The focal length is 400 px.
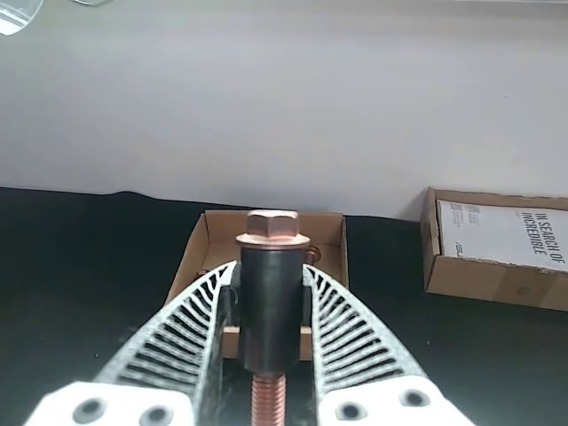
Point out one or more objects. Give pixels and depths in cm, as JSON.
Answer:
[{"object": "sleeved bolt", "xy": [270, 307], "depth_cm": 11.6}]

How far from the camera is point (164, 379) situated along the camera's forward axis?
0.272 feet

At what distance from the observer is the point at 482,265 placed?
37.1 cm

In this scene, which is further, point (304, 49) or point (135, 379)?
point (304, 49)

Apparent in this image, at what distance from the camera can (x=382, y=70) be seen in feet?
1.28

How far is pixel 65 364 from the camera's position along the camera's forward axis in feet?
1.17

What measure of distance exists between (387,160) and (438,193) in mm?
70

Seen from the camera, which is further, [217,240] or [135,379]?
[217,240]

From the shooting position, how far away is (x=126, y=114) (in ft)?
1.55

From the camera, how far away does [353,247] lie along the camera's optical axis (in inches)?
18.27

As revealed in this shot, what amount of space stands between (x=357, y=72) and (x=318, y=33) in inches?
2.09

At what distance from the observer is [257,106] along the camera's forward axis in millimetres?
437

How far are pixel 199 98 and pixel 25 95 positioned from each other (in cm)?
21.9

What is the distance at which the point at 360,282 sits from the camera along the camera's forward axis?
42.1 centimetres

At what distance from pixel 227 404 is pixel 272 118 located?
0.28 meters

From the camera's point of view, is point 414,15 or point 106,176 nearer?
point 414,15

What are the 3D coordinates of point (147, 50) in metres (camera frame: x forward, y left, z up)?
(0.421, 0.137, 0.162)

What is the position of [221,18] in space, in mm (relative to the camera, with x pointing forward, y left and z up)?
(386, 55, 180)
